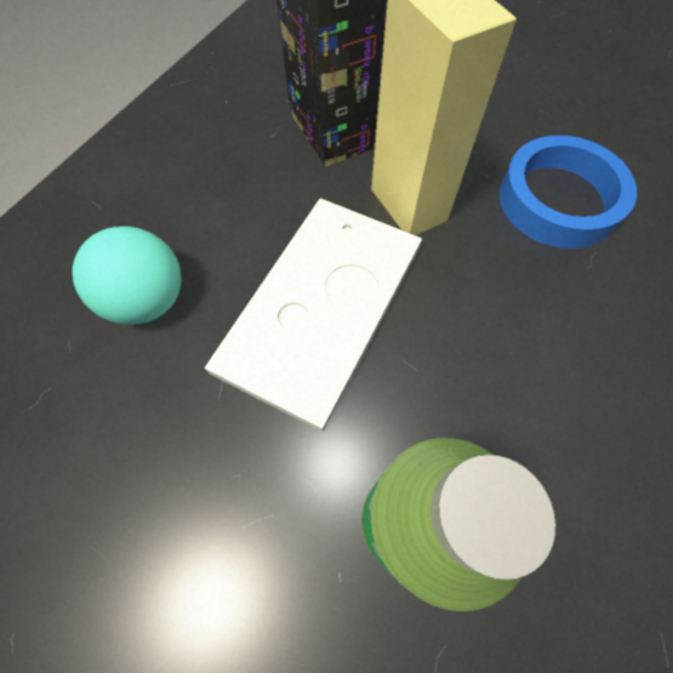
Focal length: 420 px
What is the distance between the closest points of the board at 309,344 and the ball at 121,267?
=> 0.045 meters
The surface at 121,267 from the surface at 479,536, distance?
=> 0.247 meters
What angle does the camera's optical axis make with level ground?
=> 66°
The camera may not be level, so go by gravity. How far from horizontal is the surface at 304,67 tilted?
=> 90°
